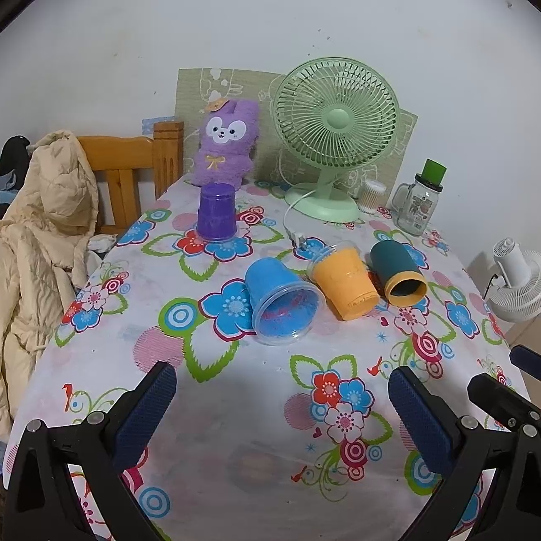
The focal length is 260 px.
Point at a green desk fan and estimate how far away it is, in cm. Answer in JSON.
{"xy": [333, 132], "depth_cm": 35.2}
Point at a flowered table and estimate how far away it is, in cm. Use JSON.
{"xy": [244, 400], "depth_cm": 22.1}
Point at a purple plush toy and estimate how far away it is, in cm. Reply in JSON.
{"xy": [225, 143], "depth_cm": 46.9}
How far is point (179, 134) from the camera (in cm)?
48.8
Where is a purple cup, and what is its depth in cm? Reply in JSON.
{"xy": [215, 212], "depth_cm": 35.5}
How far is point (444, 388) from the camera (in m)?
0.256
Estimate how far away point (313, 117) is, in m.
0.342
